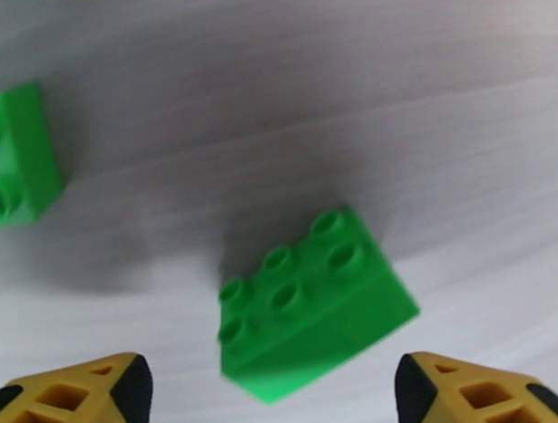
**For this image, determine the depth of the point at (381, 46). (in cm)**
8.8

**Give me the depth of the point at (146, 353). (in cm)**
12.0

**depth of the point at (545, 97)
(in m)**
0.100

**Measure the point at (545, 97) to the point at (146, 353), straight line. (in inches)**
6.4

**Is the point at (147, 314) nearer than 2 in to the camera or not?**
no

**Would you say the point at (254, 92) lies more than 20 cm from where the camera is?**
no

